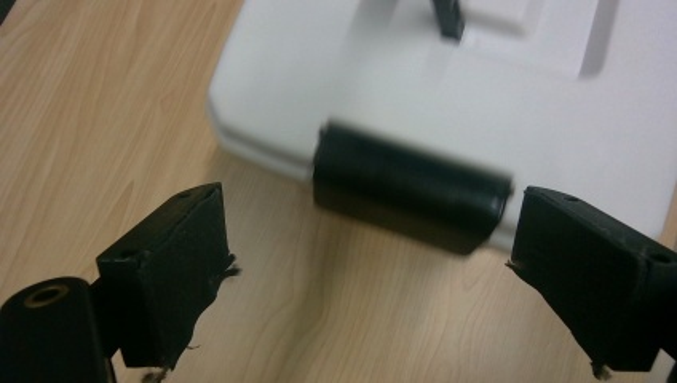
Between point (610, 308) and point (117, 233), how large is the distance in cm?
31.8

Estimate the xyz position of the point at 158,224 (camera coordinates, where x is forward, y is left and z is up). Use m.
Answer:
(0.073, 0.038, -0.007)

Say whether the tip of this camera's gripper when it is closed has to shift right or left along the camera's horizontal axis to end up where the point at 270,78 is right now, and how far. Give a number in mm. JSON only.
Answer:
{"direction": "left", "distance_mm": 36}

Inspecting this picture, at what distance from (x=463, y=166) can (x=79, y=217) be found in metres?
0.311

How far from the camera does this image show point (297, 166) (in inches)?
5.38

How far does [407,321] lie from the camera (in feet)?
0.819

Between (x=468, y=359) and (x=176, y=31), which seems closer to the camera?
(x=468, y=359)

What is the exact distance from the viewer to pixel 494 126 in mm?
127

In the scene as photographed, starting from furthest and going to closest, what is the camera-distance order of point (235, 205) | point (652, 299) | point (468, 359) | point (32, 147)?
point (32, 147) > point (235, 205) > point (468, 359) > point (652, 299)

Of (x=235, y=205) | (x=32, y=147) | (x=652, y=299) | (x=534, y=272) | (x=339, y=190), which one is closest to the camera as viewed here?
(x=652, y=299)

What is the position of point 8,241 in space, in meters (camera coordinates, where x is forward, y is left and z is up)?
(0.288, 0.276, -0.042)

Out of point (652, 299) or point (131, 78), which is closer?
point (652, 299)

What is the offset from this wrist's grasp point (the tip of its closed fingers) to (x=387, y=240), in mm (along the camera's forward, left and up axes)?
(149, -27, -29)

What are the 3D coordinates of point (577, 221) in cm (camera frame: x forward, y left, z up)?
(7.3, -5.0, -0.6)

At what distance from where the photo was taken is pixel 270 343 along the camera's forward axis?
25.5 centimetres

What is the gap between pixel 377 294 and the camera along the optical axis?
255 mm

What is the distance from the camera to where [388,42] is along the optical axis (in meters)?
0.136

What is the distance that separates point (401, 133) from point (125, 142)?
0.268 meters

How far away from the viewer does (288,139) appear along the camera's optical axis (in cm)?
13.0

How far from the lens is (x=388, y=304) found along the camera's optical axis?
0.253m

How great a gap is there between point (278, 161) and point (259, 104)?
23 mm

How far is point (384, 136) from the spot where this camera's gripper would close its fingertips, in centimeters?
3.2

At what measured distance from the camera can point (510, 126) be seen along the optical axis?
127 mm

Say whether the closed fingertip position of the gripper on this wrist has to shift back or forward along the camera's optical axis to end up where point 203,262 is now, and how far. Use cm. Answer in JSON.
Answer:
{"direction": "back", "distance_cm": 3.2}

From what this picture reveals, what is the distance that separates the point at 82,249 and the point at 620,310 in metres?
0.342

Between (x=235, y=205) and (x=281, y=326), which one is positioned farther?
(x=235, y=205)

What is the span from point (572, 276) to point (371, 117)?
8.2 centimetres
